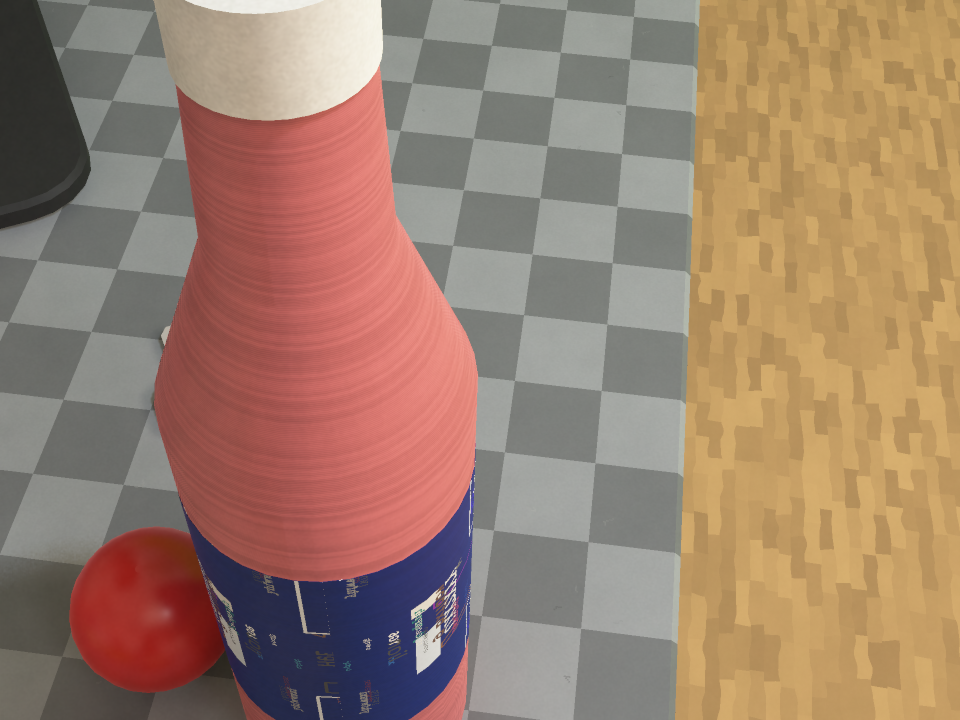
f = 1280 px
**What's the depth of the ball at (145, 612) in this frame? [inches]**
12.4 in.

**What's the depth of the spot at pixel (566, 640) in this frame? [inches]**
14.0 in.

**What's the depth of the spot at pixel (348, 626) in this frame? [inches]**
10.0 in.

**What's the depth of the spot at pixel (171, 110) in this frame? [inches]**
19.3 in.

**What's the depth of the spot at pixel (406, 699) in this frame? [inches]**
11.4 in.

